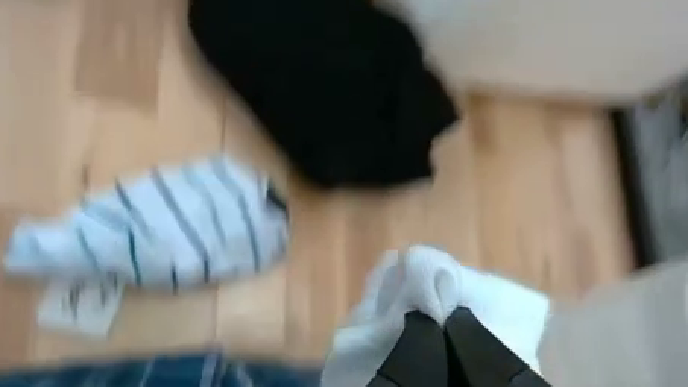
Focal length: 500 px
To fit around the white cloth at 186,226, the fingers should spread 2.3 in.
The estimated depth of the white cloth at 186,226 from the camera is 10.8 in.
